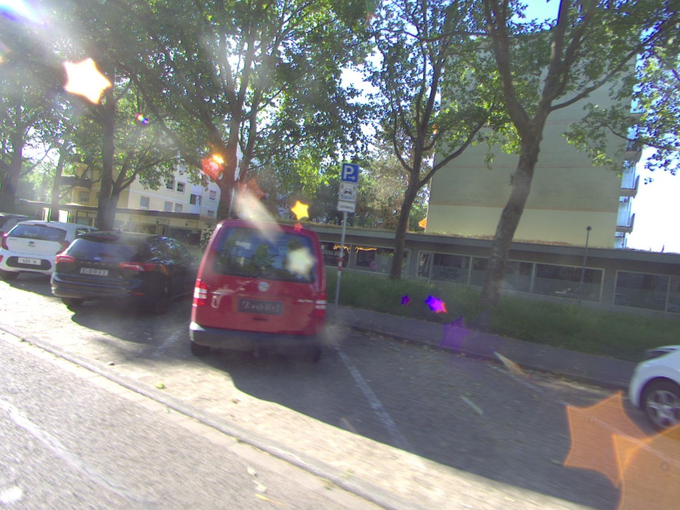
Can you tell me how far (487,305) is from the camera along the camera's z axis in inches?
482

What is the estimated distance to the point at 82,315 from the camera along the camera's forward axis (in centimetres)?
745

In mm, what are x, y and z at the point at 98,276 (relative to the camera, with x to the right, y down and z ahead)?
(-4083, 354, 7189)

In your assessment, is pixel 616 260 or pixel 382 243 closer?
pixel 616 260

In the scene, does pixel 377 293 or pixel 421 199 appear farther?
pixel 421 199

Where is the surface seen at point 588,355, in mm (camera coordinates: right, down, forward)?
(4968, 1944, 8215)

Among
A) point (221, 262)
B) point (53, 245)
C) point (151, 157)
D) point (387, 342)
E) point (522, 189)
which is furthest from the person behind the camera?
point (151, 157)

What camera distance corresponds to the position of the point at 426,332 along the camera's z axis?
8.86 metres

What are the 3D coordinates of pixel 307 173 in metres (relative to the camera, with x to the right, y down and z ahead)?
(-2.63, -6.45, 34.88)

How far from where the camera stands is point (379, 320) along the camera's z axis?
975cm

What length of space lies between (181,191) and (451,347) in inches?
2185

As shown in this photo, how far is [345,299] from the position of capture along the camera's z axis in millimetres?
11959

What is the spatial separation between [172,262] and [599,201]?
1038 inches

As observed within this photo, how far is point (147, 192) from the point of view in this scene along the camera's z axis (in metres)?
52.3

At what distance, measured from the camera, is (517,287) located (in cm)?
2621

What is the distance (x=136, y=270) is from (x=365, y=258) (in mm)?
25104

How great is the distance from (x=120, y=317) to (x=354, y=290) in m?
7.05

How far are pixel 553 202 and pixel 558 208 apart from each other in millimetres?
535

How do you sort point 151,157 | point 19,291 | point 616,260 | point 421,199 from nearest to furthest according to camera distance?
point 19,291 → point 616,260 → point 151,157 → point 421,199

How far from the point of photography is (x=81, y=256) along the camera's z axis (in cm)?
722

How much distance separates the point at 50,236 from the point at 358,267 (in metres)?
23.4

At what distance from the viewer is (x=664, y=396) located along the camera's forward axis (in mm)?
4512

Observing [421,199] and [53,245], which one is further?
[421,199]
